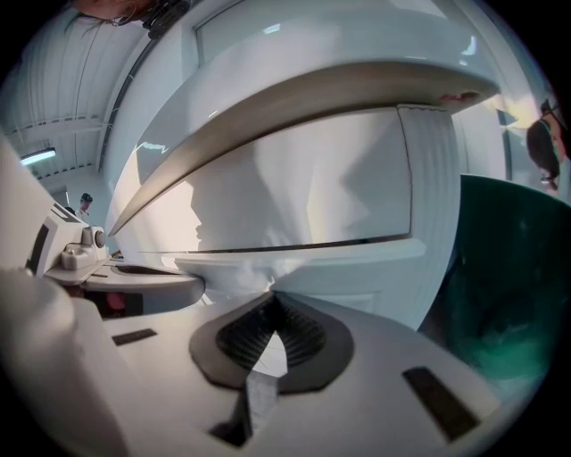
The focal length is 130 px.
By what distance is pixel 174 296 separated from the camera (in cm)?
9.0

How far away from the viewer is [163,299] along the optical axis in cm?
8.1

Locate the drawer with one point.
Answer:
(303, 193)
